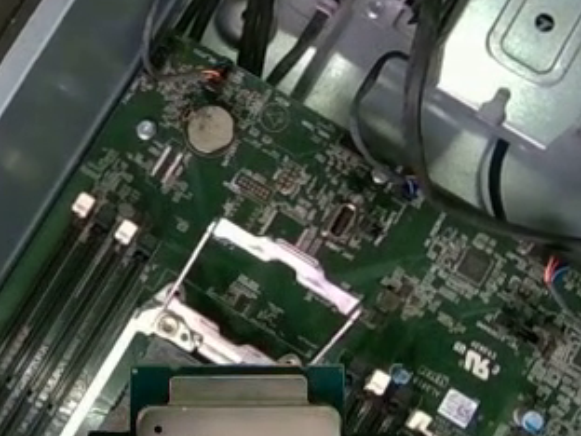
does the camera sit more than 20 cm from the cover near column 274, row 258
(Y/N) Y
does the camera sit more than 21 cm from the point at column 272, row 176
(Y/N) Y
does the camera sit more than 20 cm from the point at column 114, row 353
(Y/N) Y
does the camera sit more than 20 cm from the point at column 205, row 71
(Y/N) Y
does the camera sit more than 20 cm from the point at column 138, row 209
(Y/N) Y
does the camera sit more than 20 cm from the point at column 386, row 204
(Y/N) Y
